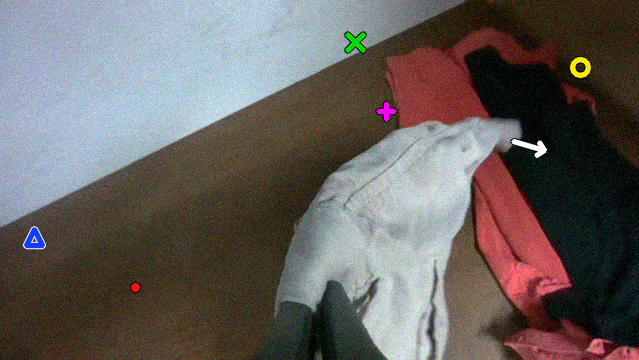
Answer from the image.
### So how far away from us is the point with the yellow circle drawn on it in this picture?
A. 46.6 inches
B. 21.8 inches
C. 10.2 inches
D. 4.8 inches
B

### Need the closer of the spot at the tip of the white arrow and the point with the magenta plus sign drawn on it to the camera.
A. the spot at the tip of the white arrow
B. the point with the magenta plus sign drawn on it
A

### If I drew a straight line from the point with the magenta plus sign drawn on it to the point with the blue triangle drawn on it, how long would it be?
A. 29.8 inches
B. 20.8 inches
A

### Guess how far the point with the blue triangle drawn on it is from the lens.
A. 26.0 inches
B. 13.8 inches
A

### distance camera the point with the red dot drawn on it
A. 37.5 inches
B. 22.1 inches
B

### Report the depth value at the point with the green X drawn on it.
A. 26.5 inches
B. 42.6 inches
A

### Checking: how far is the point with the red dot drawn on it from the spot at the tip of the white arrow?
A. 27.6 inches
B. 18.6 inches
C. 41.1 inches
A

